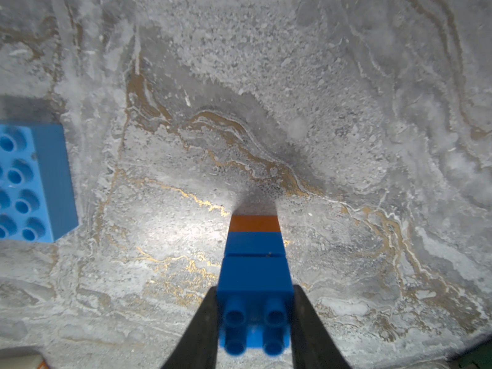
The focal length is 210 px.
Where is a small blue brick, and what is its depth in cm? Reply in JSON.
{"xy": [246, 244], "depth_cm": 11.1}
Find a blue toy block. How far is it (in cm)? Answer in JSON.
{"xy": [21, 169], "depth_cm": 10.8}
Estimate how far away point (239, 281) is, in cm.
8.7
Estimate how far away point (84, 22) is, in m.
0.11
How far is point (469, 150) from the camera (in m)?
0.13
